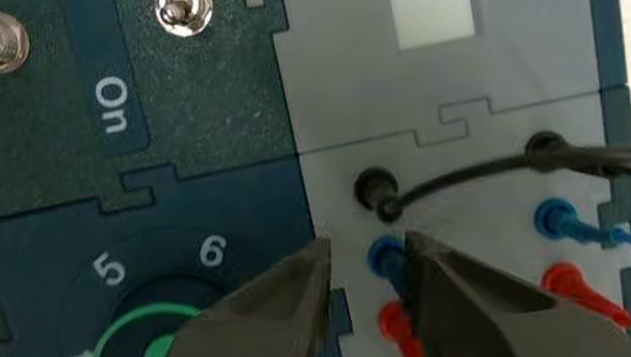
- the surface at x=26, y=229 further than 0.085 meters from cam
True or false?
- true
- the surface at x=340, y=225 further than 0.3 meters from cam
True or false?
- false
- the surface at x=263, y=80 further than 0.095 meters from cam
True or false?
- true
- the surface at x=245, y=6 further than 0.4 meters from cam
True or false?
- false
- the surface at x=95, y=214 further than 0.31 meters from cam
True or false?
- false
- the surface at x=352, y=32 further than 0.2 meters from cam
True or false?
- false
